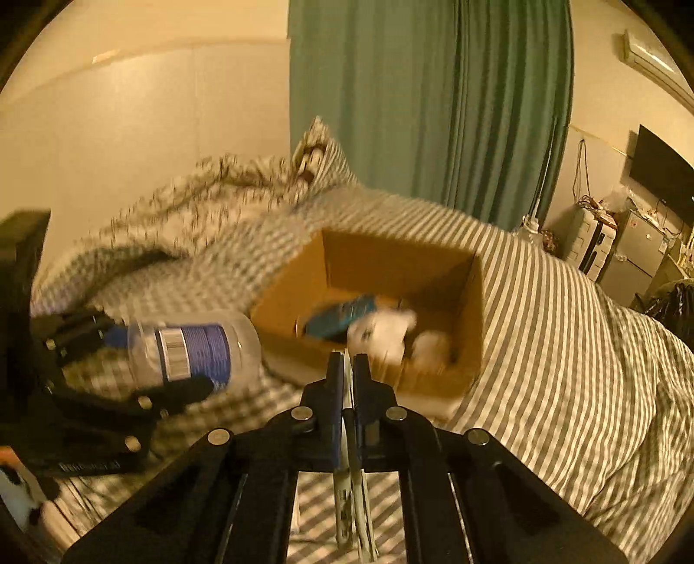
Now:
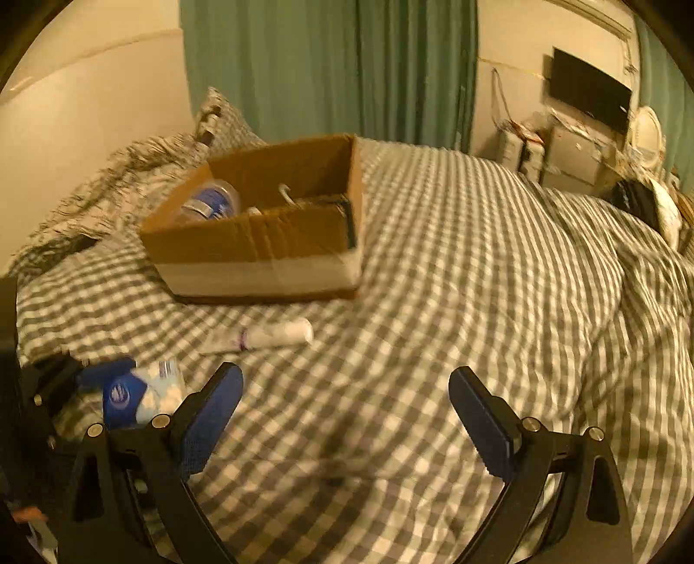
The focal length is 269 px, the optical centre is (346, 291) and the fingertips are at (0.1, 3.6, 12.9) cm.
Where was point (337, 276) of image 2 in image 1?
[441, 409]
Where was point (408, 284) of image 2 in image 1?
[490, 420]
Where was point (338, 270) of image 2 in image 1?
[444, 407]
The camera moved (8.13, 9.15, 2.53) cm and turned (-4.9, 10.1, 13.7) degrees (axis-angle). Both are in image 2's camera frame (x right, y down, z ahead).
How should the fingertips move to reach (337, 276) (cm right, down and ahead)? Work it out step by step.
Same point in image 1: (441, 409)
Lens distortion: too large to triangulate
Depth by eye ≈ 23.7 cm
Right of the camera = (x − centre x) × depth ÷ focal length = (337 − 346) × 23.7 ÷ 269 = -0.8 cm
Down from the camera = (y − centre y) × depth ÷ focal length = (276 − 291) × 23.7 ÷ 269 = -1.3 cm
From the fingertips = (right, down, depth) − fingertips = (-0.8, -1.3, 23.7) − (0.1, 3.6, 12.9) = (-0.9, -4.9, 10.8) cm
Would closing now pinch that exact spot? no
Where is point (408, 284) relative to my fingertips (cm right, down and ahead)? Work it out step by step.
Same point in image 1: (490, 420)
Lens distortion: too large to triangulate
Depth by eye ≈ 25.5 cm
Right of the camera = (x − centre x) × depth ÷ focal length = (408 − 346) × 25.5 ÷ 269 = 5.9 cm
Down from the camera = (y − centre y) × depth ÷ focal length = (284 − 291) × 25.5 ÷ 269 = -0.7 cm
From the fingertips = (right, down, depth) − fingertips = (5.9, -0.7, 25.5) − (0.1, 3.6, 12.9) = (5.8, -4.3, 12.6) cm
Would closing now pinch that exact spot? no
